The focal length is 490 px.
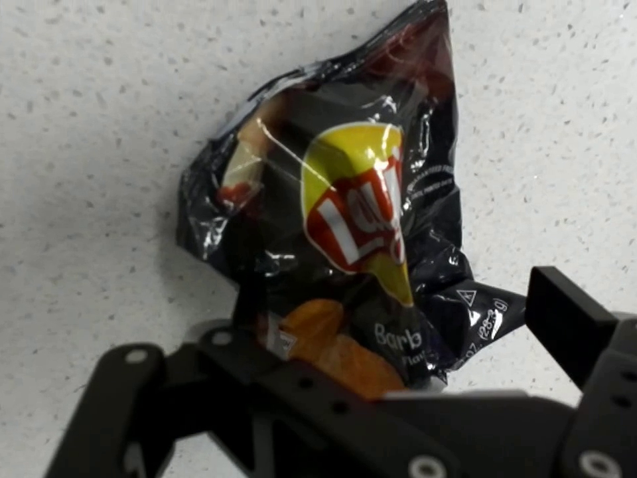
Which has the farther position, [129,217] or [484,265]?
[484,265]

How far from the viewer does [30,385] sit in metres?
0.21

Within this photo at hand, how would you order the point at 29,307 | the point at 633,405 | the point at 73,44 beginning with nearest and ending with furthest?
the point at 633,405
the point at 73,44
the point at 29,307

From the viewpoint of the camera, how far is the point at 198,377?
111 mm

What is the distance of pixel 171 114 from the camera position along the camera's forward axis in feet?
0.59

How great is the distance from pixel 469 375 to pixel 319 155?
0.20 meters

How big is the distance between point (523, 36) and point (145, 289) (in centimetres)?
18.6

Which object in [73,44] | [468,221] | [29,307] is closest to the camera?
[73,44]

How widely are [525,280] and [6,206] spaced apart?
0.788ft

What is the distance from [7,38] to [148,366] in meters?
0.12

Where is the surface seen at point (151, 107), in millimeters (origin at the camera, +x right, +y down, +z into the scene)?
(-61, -48, 176)

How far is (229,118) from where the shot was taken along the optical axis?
18.1 cm

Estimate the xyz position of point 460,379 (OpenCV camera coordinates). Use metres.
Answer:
(0.082, 0.082, 0.286)

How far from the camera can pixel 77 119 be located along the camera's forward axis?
17.1cm

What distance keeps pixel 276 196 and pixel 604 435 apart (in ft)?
0.34

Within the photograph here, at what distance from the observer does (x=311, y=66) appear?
6.20 inches

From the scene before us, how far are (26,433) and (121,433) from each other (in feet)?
0.57

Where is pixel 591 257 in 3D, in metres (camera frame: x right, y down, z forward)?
(0.145, 0.010, 0.263)

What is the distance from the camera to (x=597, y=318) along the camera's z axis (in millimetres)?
127

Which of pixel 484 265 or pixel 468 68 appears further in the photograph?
pixel 484 265

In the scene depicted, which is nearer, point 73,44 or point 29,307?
point 73,44

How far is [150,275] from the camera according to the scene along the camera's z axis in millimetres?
201

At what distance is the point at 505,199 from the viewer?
9.16 inches
